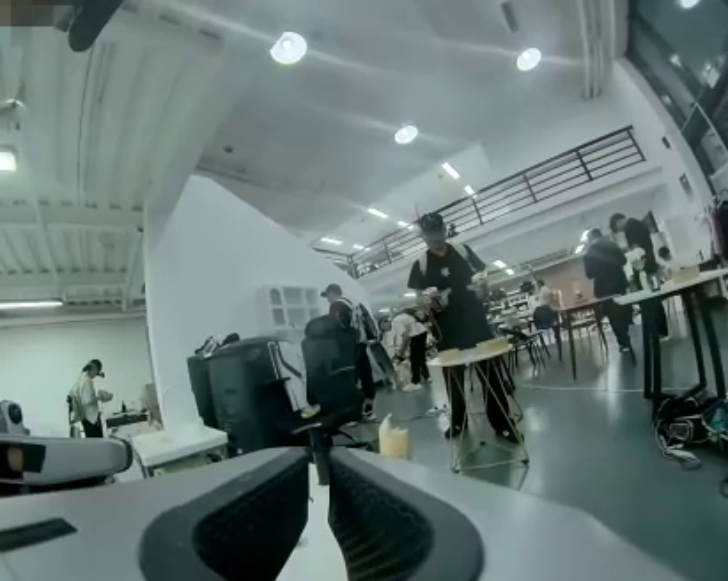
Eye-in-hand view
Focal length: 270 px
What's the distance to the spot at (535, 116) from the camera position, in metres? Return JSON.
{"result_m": 5.21}
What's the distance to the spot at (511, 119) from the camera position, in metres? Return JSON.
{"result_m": 5.58}
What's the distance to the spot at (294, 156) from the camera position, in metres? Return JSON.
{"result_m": 6.28}
